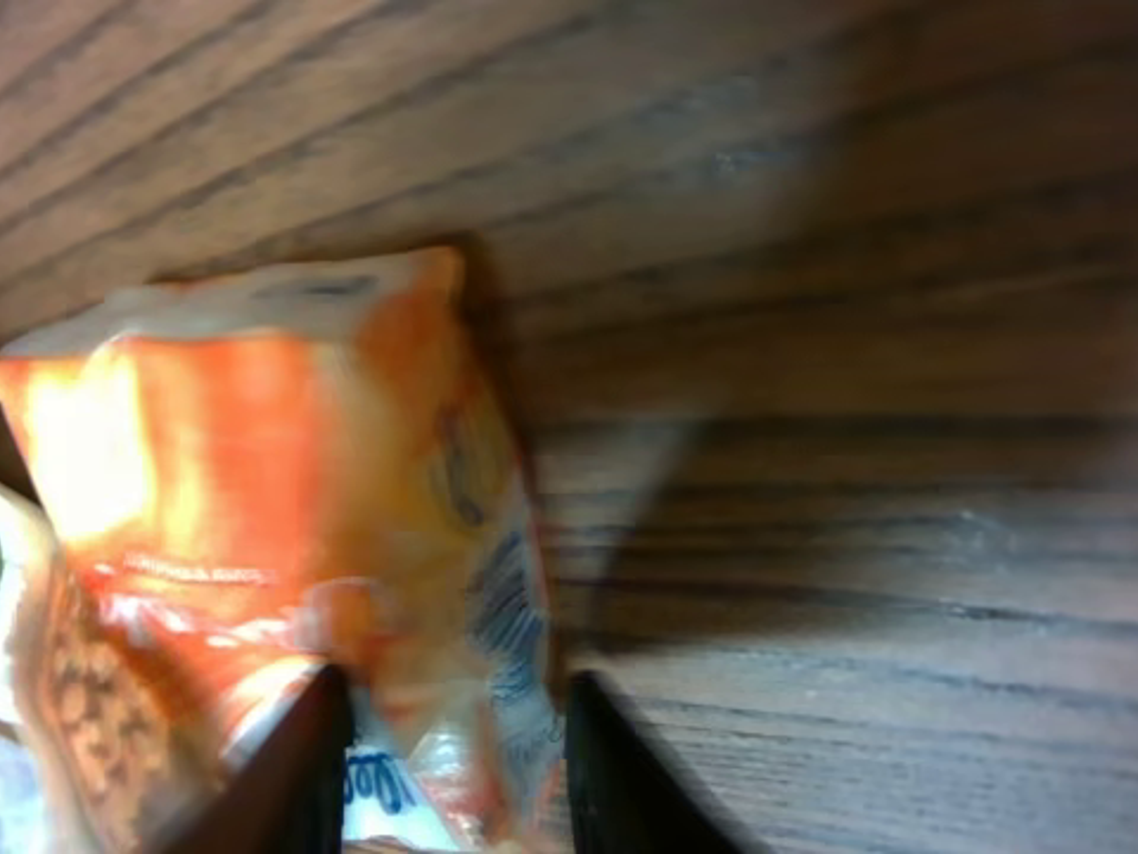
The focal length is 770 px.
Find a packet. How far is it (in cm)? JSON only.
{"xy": [254, 416], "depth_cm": 7.0}
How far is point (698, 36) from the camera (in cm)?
6.6
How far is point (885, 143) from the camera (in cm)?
6.4
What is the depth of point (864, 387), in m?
0.074
